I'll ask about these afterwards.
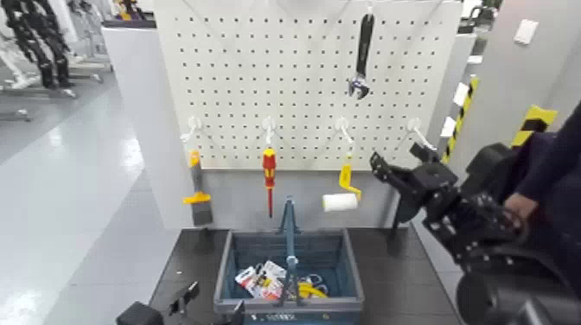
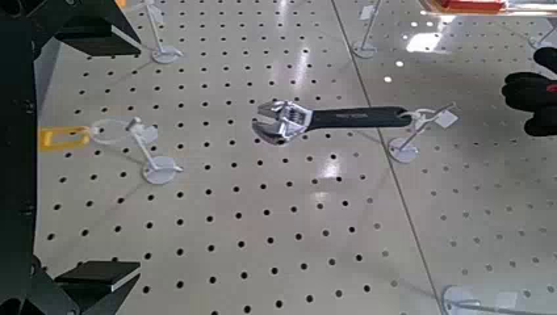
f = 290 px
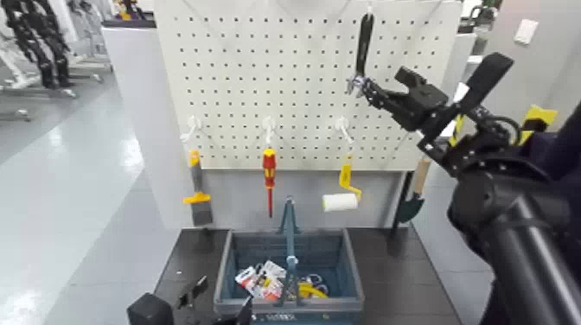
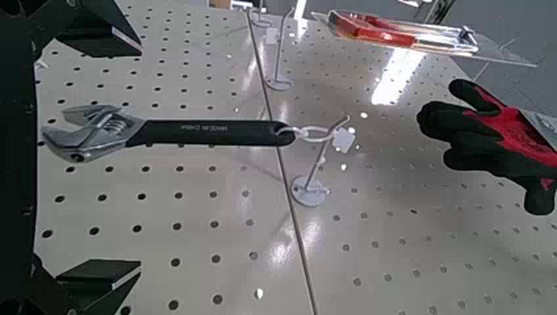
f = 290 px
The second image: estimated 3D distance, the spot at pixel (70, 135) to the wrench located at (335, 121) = 28.8 centimetres
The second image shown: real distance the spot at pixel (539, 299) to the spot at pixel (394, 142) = 21.4 centimetres
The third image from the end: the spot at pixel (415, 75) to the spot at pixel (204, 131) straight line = 31.5 centimetres
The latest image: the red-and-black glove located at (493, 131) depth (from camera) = 24.2 centimetres
